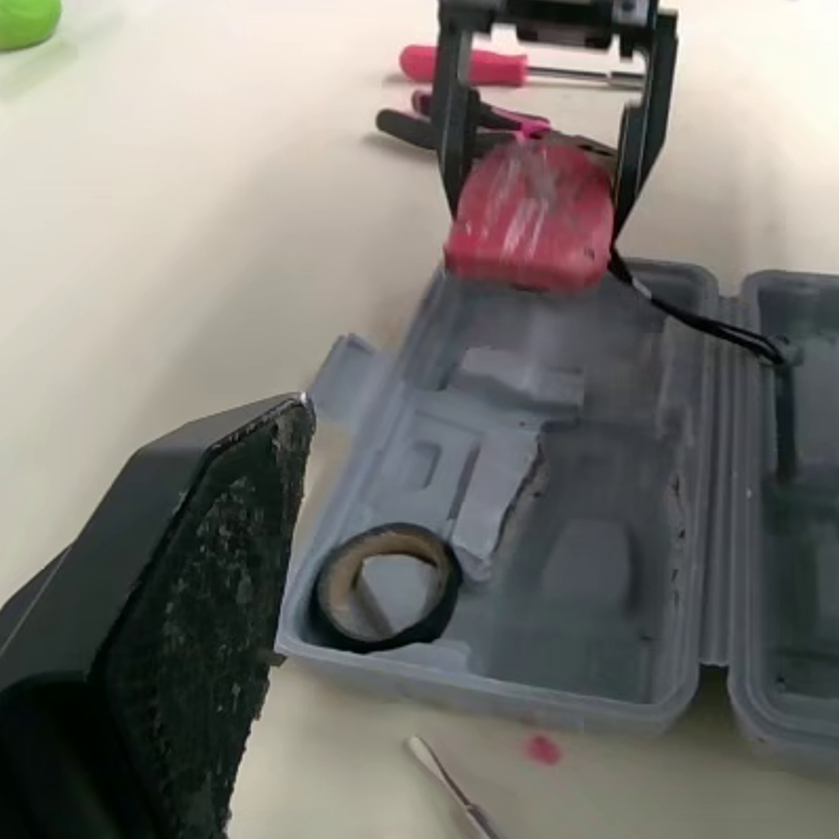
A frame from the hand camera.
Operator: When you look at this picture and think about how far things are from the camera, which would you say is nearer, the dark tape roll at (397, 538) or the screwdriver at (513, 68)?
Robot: The dark tape roll
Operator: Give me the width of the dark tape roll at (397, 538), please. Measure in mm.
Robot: 45 millimetres
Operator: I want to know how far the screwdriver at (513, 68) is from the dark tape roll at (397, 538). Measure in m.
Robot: 0.370 metres
